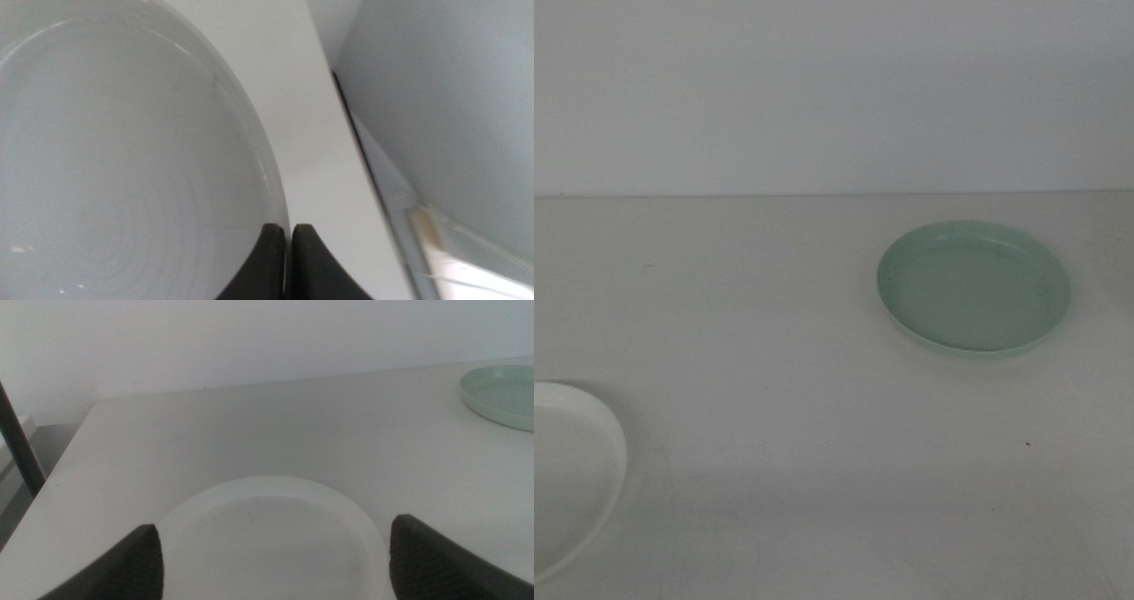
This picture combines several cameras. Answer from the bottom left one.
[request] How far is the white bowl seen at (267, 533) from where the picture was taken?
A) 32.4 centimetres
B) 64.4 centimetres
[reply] A) 32.4 centimetres
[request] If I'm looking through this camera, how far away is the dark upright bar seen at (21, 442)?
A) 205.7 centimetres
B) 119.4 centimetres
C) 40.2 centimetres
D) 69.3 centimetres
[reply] C) 40.2 centimetres
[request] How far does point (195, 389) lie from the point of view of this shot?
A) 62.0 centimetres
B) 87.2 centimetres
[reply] A) 62.0 centimetres
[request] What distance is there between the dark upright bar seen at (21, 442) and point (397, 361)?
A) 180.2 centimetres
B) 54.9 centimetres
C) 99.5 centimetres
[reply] B) 54.9 centimetres
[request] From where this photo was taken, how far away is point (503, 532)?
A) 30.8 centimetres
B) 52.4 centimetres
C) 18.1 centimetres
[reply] A) 30.8 centimetres
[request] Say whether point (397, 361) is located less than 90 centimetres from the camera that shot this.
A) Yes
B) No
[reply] A) Yes
